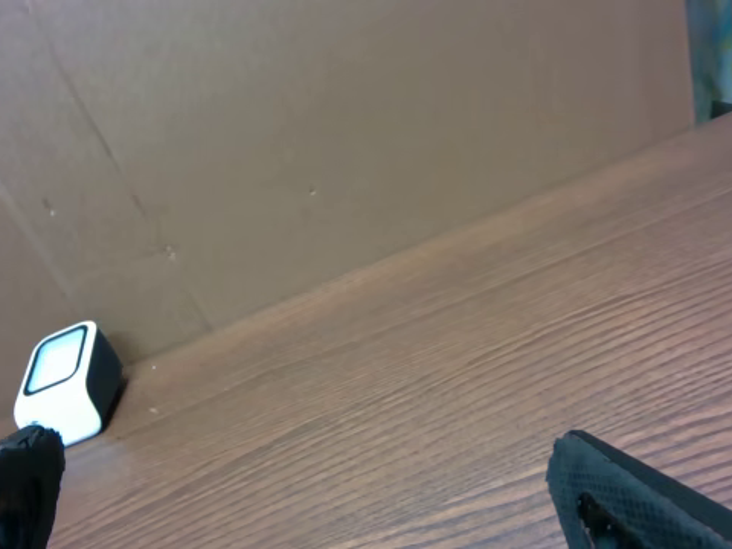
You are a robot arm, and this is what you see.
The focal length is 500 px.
the surface at x=70, y=319 further than 55 inches from cam
no
How far into the scene is the surface at x=648, y=185, counting from the camera? Answer in a sentence.
Looking through the camera, the surface at x=648, y=185 is about 22.5 inches away.
Measure how much further back the surface at x=109, y=362 is relative to the surface at x=459, y=432. Answer in a sentence.
The depth of the surface at x=109, y=362 exceeds that of the surface at x=459, y=432 by 8.8 inches.
How far apart, point to point, are the surface at x=77, y=206 and the surface at x=227, y=458? Answer in a sentence.
The straight-line distance between the surface at x=77, y=206 and the surface at x=227, y=458 is 14.3 inches.
Please tell me the depth of the surface at x=658, y=467 as seen from the camera. Answer in a sentence.
The distance from the camera to the surface at x=658, y=467 is 11.2 inches.
Please determine how far apart the surface at x=70, y=319 and the surface at x=459, y=432 are. Answer in a sentence.
Between the surface at x=70, y=319 and the surface at x=459, y=432, the distance is 20.6 inches.
